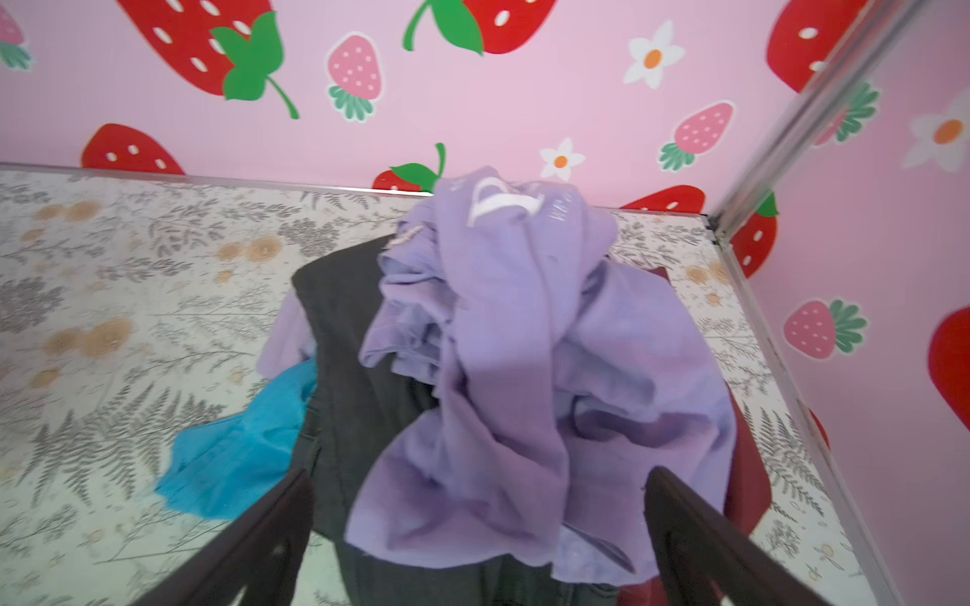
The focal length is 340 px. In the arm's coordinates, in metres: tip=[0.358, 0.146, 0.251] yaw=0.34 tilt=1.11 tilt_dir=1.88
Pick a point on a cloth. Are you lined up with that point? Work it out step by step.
Cloth: at (486, 481)
Spot straight below the gripper: (466, 524)
Error right in the picture: about 0.010 m
Error up in the picture: about 0.018 m
Picture right, in the arm's axes = (cos(yaw), sin(yaw)) = (cos(0.34), sin(0.34)) = (0.943, 0.333)
Picture up, in the arm's axes = (-sin(yaw), cos(yaw)) = (-0.333, 0.943)
Move = error right * picture right + error up * picture up = 0.010 * (0.943, 0.333) + 0.018 * (-0.333, 0.943) = (0.003, 0.020) m
New position = tip + move = (0.358, 0.146) + (0.003, 0.020) = (0.361, 0.166) m
Distance to move = sqrt(0.003^2 + 0.020^2) = 0.02022 m
Lined up (within 0.02 m)? 0.02022 >= 0.02, so no
